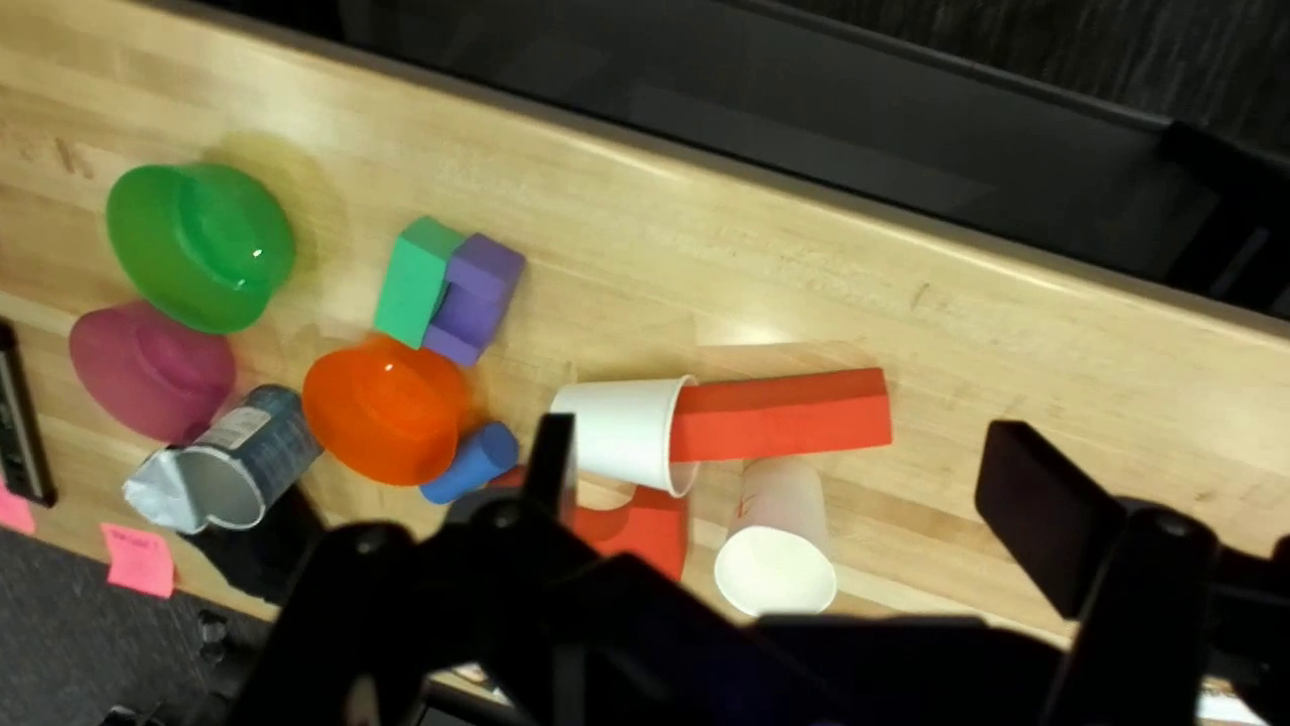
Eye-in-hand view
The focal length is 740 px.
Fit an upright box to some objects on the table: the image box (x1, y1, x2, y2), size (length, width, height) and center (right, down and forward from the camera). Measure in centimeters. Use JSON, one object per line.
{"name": "purple block", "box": [445, 234, 526, 307], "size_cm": [4.2, 2.1, 4.0], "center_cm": [-9.9, -6.3, 47.8]}
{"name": "green block", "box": [374, 217, 466, 349], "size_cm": [7.7, 3.8, 3.9], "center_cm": [-14.7, -5.5, 49.5]}
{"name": "purple block", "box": [422, 283, 509, 367], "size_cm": [4.5, 4.1, 4.0], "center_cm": [-11.8, -3.1, 50.2]}
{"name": "green bowl", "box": [106, 163, 295, 335], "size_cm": [11.9, 11.1, 3.9], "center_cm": [-30.1, -8.3, 51.8]}
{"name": "orange bowl", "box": [302, 335, 470, 486], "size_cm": [12.4, 11.4, 4.6], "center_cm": [-18.9, 2.8, 55.3]}

